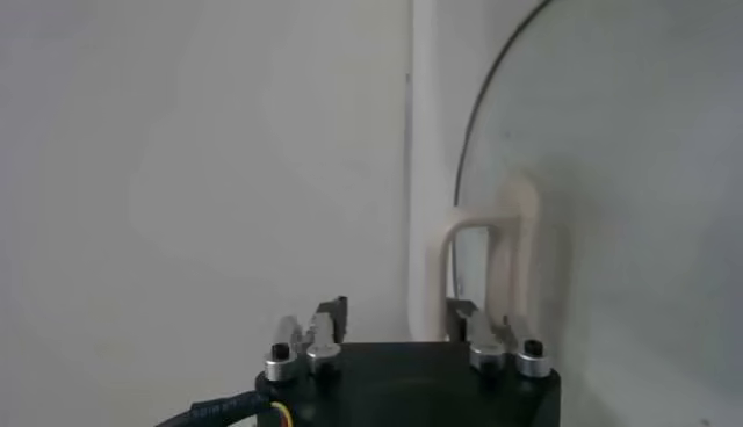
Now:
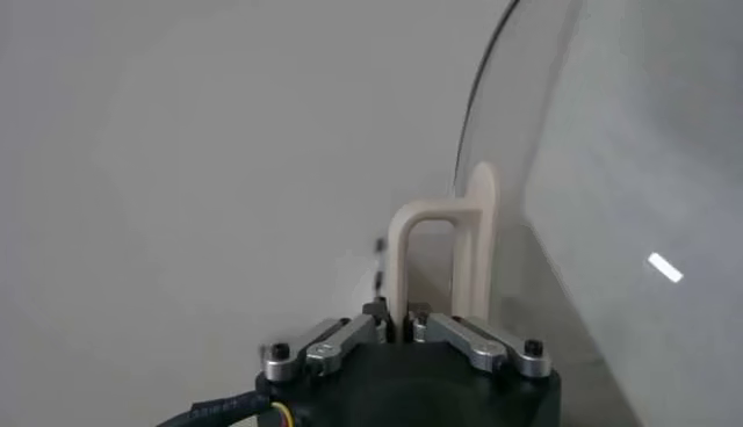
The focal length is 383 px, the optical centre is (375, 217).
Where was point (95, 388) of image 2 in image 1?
out of view
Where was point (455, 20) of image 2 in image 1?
[302, 143]
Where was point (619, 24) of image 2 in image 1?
[432, 132]
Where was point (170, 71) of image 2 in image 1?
[4, 209]
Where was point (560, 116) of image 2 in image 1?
[416, 222]
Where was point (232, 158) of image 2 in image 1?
[80, 298]
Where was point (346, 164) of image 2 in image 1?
[212, 293]
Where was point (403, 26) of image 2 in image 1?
[252, 151]
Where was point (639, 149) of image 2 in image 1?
[459, 239]
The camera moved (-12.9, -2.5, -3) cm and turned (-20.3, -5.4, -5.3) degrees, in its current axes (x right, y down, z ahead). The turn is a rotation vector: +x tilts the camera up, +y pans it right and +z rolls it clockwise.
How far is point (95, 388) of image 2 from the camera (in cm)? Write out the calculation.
Same point in image 1: out of view, so can't triangulate
Depth by eye ≈ 86.1 cm
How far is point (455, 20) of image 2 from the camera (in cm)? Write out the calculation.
Same point in image 1: (302, 143)
Lens distortion: small
With the camera's turn undone = (302, 143) rotated by (20.3, 5.4, 5.3) degrees = (346, -19)
Disparity in x = 346 - 455 = -109 px
Pixels from centre = 346 - 375 = -29 px
Depth = (focal length * move right - pixels from centre * move ahead) / disparity = (383 * (-12.9) - (-29) * (-3)) / (-109) = (-4940.7 - 87) / (-109) = -5027.7 / (-109) = 46.1 cm
